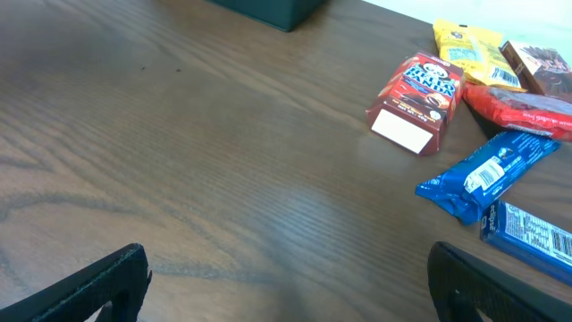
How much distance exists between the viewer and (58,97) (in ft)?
0.897

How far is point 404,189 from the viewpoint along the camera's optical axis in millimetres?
269

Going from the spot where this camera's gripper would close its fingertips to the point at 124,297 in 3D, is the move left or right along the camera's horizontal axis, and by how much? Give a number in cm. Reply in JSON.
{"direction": "left", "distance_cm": 4.6}

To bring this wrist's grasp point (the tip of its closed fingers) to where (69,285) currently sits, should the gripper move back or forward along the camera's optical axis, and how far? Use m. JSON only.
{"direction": "back", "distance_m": 0.029}

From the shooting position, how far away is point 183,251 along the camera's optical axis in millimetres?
205

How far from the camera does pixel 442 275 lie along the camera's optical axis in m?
0.085

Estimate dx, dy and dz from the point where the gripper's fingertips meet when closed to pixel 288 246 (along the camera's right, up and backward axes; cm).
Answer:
(0.4, -3.0, -12.4)

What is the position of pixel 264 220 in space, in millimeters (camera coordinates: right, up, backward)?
(-15, -48, -229)

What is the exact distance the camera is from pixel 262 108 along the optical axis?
307 millimetres

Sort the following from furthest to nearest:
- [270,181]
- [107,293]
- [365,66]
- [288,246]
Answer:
[365,66]
[270,181]
[288,246]
[107,293]

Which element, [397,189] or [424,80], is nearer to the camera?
[397,189]

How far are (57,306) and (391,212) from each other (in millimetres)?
238

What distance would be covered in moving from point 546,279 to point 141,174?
13.37 inches

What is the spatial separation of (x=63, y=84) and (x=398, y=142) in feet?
1.124

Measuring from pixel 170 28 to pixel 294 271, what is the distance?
338 millimetres

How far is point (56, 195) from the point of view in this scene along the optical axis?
215 millimetres

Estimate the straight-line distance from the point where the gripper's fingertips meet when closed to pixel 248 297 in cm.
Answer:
11.5

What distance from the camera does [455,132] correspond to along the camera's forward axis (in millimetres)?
332

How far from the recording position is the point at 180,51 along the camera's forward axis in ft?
1.134

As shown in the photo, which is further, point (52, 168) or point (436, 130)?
point (436, 130)

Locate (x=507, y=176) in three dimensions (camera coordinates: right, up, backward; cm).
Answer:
(19.6, -1.5, -25.1)

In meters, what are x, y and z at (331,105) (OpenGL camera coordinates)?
(0.054, 0.062, -0.328)

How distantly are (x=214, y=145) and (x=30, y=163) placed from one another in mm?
144

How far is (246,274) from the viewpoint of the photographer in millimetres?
202

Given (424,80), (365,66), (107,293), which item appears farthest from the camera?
(365,66)

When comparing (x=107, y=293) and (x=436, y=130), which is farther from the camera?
(x=436, y=130)

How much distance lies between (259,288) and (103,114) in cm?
21.2
